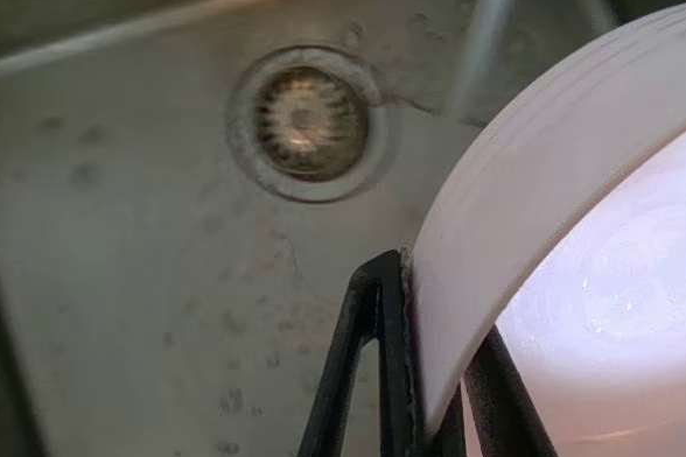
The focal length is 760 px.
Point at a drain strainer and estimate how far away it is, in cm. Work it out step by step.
Position in the image: (307, 113)
Edge pixels: (228, 124), (389, 124)
Size in the image = 389 − 228 = 161 px
Actual size ≈ 11.5 cm
Distance from the camera = focal length × actual size ÷ size in the image = 760 × 11.5 ÷ 161 = 54.3 cm
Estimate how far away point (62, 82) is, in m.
0.534
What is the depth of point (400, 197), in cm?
53.6
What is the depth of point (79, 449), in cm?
49.3
